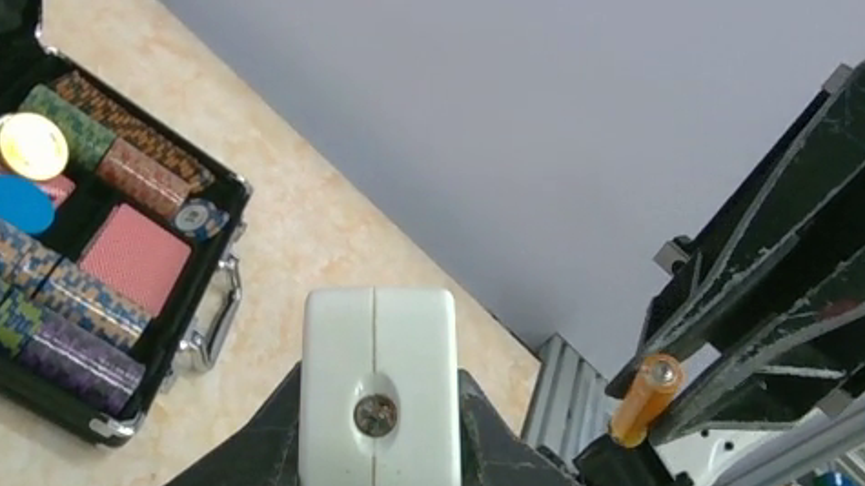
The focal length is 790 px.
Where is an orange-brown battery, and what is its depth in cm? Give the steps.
Pixel: (660, 375)
Edge pixels: (622, 445), (670, 357)
Apparent span = √((670 - 622)² + (445 - 357)²) = 100 px
True span ≈ 2.7 cm
Distance = focal length · true span / apparent span = 790 · 2.7 / 100 = 21.3 cm
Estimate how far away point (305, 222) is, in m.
0.788
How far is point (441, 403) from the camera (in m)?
0.095
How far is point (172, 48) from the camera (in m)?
0.832
